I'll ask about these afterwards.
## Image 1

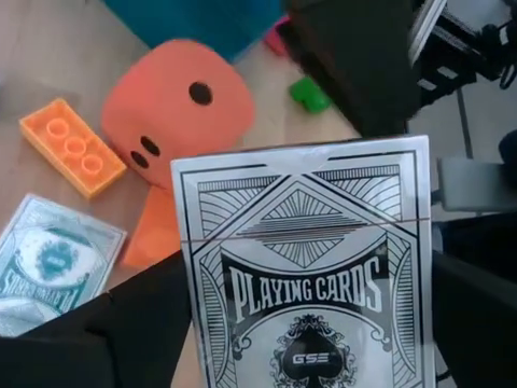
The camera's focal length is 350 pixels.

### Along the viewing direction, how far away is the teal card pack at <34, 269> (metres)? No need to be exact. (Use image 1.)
about 0.21 m

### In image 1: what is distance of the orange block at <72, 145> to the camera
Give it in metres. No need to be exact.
about 0.24 m

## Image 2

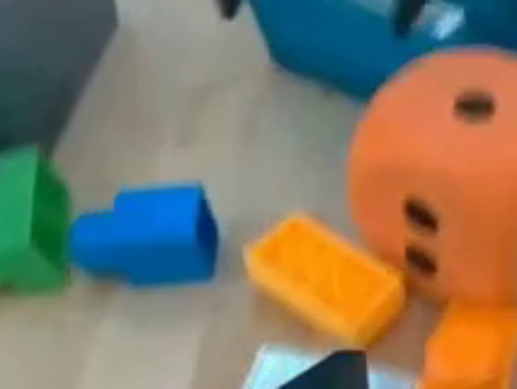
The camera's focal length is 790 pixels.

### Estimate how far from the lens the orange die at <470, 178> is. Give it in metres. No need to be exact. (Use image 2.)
about 0.28 m

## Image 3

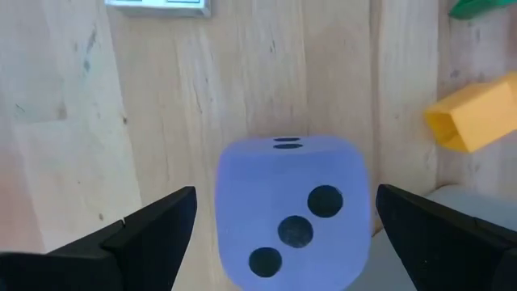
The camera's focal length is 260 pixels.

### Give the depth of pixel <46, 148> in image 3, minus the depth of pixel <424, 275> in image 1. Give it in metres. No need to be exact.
0.12 m

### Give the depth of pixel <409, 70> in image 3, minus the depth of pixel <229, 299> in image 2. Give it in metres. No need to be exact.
-0.17 m

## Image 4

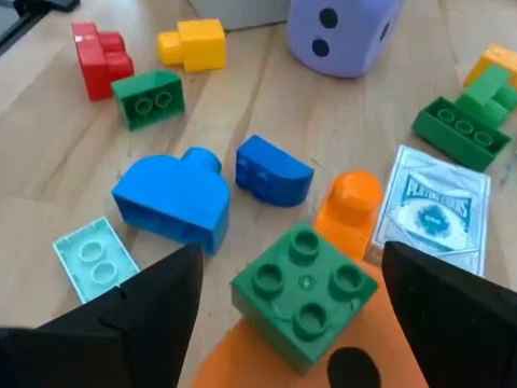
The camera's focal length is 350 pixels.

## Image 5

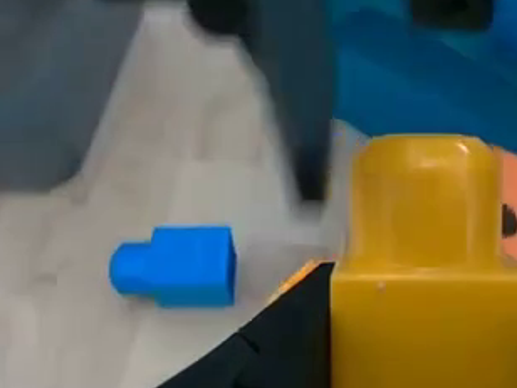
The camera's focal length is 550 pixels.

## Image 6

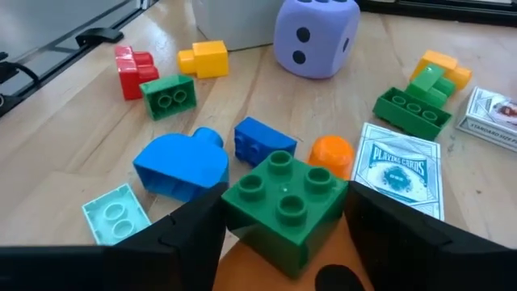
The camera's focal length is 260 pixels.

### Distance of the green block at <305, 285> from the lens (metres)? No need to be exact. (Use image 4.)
about 0.10 m

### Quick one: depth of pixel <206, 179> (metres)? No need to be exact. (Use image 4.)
about 0.21 m

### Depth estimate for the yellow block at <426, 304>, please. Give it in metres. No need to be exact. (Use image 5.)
about 0.08 m

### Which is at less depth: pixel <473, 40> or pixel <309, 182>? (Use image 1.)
pixel <309, 182>

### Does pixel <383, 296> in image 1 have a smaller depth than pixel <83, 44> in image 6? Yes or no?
yes

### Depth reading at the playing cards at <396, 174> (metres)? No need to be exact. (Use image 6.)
about 0.20 m

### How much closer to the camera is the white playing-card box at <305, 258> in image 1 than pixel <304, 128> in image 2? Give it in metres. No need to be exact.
0.35 m

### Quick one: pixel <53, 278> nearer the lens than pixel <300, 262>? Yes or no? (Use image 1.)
no

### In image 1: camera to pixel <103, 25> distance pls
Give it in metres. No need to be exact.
about 0.30 m

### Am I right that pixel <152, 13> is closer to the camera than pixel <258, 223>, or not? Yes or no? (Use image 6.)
no

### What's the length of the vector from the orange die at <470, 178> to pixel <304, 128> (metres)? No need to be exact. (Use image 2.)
about 0.17 m

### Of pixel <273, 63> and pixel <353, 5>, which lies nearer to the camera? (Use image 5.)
pixel <273, 63>

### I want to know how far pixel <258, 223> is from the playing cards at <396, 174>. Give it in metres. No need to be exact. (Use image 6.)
about 0.16 m

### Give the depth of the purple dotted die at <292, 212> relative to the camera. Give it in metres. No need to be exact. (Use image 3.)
about 0.13 m

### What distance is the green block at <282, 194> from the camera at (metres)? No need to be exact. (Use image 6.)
about 0.09 m

